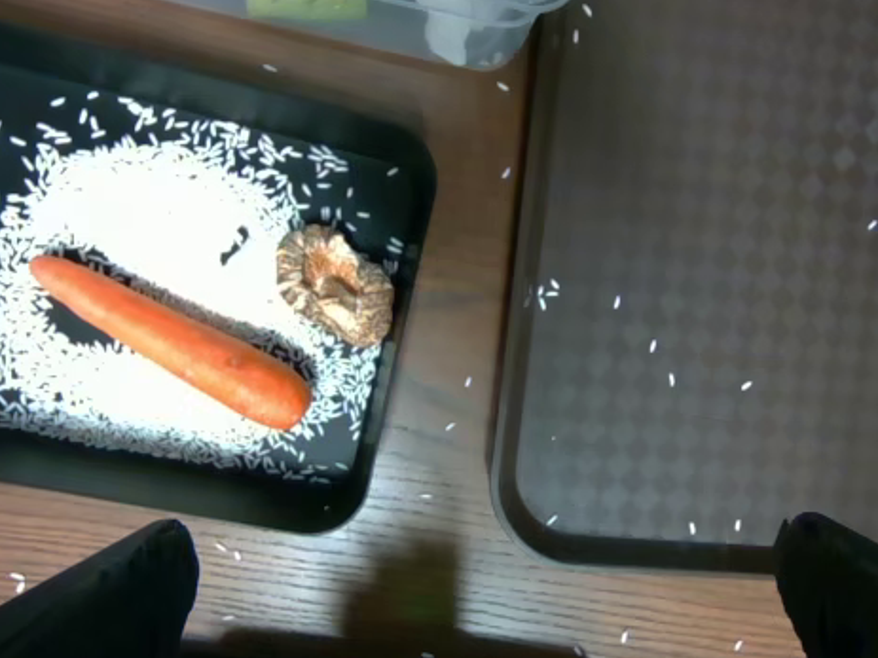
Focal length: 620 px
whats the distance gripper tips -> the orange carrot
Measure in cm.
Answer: 21.9
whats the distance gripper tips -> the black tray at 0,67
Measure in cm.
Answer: 32.9
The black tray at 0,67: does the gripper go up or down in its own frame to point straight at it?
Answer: up
